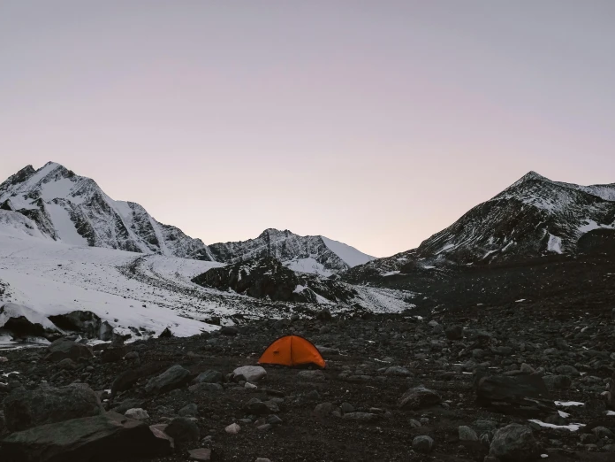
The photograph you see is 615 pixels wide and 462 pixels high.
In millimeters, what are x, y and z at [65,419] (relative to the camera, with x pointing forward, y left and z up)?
(6672, 3741, -2910)

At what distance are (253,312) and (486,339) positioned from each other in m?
25.7

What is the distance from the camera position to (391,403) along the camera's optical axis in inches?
359

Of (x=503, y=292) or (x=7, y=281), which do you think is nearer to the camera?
(x=7, y=281)

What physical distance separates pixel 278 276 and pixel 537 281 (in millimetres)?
34479

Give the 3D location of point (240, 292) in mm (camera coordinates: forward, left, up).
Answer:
(62021, 9494, -8756)

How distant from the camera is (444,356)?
1583 cm

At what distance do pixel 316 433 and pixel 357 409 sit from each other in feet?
5.14

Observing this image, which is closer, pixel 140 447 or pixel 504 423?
pixel 140 447

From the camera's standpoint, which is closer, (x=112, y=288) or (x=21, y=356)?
(x=21, y=356)

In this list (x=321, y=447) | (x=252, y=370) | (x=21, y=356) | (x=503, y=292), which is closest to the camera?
(x=321, y=447)

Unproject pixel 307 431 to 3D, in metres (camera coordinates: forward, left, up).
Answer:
(7.35, 0.01, -3.35)

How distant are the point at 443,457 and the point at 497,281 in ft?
222

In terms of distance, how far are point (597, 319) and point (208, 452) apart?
23.4 m

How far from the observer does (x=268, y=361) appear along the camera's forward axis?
43.5ft

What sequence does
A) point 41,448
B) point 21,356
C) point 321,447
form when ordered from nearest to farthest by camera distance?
point 41,448 < point 321,447 < point 21,356

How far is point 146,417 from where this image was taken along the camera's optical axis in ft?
25.0

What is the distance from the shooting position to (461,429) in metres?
7.21

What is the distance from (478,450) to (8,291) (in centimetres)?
2184

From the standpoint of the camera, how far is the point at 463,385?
1053cm

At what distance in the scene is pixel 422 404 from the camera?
875 cm

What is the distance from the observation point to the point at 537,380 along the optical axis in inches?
367

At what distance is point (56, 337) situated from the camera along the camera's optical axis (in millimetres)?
20175
